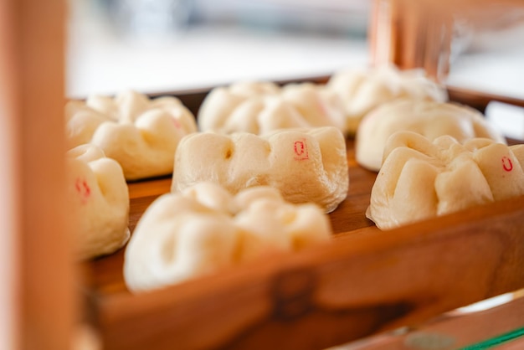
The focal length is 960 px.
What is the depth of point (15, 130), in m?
0.352
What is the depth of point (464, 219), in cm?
43.8
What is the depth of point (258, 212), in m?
0.430
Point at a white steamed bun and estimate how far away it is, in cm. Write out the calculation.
Pixel: (216, 233)
Opposite edges: (125, 251), (321, 211)
Size in the image = √((321 - 125)² + (251 - 211)²) = 200 px
Physical size ≈ 8.8 cm
Distance from the camera = focal length × physical size / size in the image = 960 × 8.8 / 200 = 42.2 cm
